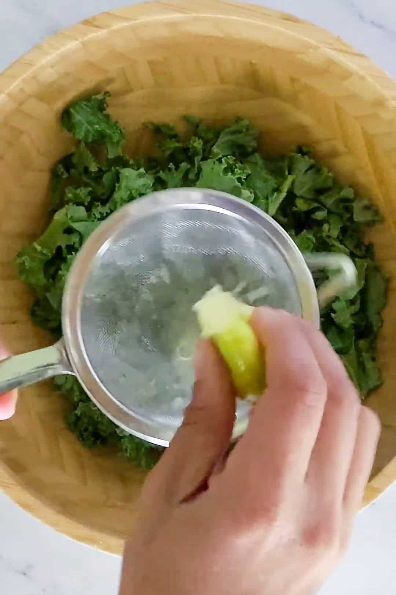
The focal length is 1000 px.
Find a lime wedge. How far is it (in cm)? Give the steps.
Position in the image: (233, 339)
Edges: (211, 289), (258, 395)
Size in pixels = √((258 - 211)² + (395 - 289)²) = 116 px
Real size ≈ 4.8 cm
Distance from the camera = focal length · real size / size in pixels = 1000 · 4.8 / 116 = 41.4 cm
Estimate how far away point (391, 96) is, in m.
0.542
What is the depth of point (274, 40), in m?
0.544
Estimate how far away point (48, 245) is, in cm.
59.0
